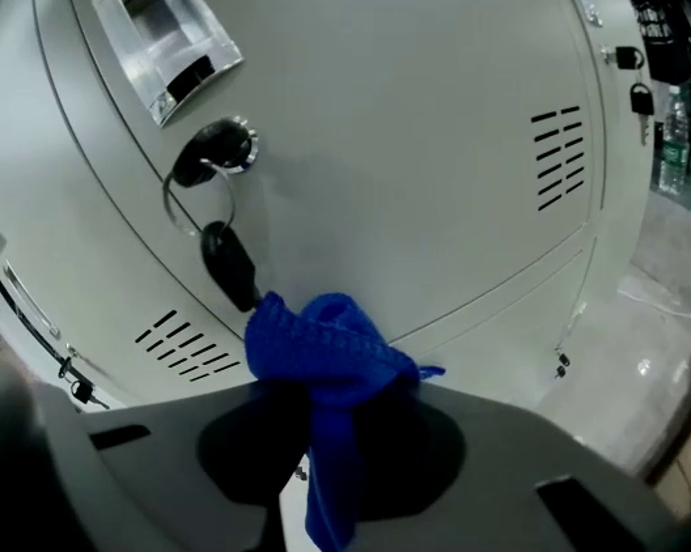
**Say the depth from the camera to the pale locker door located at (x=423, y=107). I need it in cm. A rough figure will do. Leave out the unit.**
6

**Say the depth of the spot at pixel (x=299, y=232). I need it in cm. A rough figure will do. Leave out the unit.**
8

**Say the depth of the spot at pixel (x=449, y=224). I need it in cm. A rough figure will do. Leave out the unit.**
9

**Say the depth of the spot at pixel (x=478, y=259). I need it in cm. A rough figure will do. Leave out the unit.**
11

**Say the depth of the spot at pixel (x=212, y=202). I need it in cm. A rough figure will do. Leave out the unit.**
7

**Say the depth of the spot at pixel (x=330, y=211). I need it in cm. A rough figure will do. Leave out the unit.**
8

